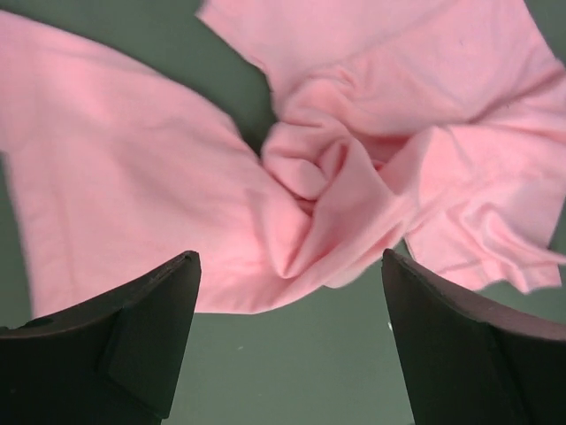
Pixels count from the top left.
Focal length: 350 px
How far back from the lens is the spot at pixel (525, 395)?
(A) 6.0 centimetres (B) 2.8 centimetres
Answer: A
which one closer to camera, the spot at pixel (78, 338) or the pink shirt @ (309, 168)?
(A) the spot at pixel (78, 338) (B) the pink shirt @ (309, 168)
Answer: A
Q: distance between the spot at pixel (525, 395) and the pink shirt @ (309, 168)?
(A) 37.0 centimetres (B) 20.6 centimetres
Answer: B
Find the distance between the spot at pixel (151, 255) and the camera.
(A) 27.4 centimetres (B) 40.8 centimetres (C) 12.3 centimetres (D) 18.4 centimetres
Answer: A
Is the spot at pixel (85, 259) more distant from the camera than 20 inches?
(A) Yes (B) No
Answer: B
